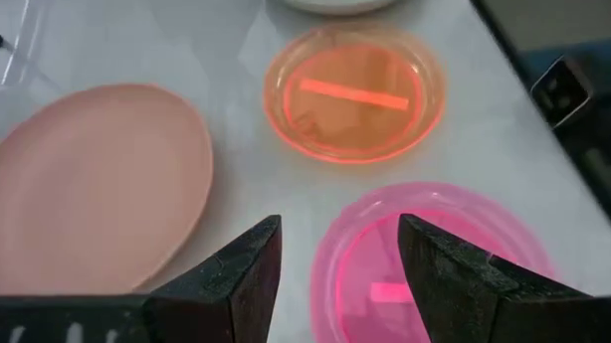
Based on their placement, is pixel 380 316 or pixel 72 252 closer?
pixel 380 316

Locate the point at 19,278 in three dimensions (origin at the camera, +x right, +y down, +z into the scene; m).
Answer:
(-0.216, 0.081, 0.244)

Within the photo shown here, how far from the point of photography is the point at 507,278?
62 mm

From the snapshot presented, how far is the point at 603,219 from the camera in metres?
0.228

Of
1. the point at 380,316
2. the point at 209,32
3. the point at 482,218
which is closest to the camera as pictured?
the point at 380,316

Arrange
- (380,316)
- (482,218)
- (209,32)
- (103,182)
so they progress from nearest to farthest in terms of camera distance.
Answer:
(380,316) < (482,218) < (103,182) < (209,32)

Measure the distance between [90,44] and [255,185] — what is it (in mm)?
270

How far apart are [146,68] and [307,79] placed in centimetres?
17.1

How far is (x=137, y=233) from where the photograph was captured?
25.4 cm

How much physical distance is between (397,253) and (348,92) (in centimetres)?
15.1

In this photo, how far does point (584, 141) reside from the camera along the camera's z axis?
0.243 m

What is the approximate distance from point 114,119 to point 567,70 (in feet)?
1.279

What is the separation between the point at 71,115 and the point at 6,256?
126 millimetres

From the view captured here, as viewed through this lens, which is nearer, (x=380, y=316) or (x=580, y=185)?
(x=380, y=316)

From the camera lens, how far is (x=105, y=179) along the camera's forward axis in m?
0.279

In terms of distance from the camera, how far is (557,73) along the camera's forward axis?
0.254 meters

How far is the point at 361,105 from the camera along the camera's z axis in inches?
11.41

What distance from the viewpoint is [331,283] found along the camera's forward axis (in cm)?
22.2

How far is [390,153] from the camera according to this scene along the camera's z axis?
0.258 m

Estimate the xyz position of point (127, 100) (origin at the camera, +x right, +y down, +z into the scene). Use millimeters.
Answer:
(-163, -65, 299)

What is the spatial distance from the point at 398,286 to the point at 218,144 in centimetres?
18.7

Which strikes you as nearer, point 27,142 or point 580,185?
point 580,185

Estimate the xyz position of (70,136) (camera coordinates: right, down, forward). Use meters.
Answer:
(-0.217, -0.032, 0.300)
